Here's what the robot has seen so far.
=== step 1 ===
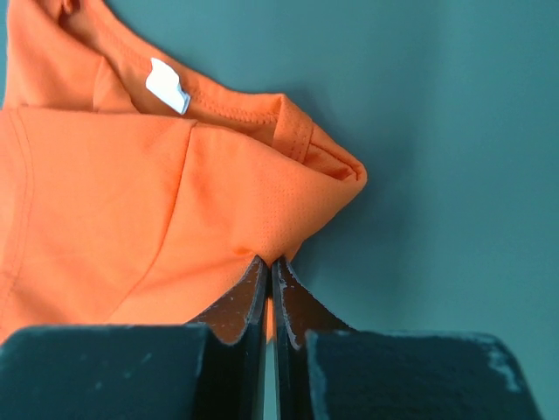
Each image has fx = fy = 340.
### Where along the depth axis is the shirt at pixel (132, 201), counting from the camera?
0.177 meters

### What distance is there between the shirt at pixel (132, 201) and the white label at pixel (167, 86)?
0.061 meters

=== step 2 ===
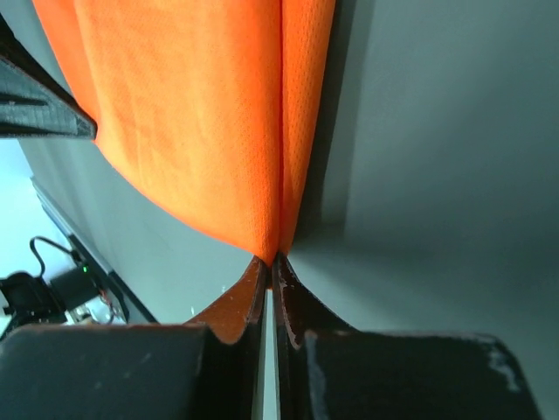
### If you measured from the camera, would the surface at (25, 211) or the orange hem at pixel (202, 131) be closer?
the orange hem at pixel (202, 131)

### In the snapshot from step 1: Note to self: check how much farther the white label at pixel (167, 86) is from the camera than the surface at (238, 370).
0.119 meters

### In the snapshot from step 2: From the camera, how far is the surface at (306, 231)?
0.144 meters

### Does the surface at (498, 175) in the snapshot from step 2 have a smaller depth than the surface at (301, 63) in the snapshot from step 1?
yes

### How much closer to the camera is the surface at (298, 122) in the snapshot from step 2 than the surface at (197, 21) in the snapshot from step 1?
0.052 meters

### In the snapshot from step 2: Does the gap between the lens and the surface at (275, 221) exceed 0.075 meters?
yes

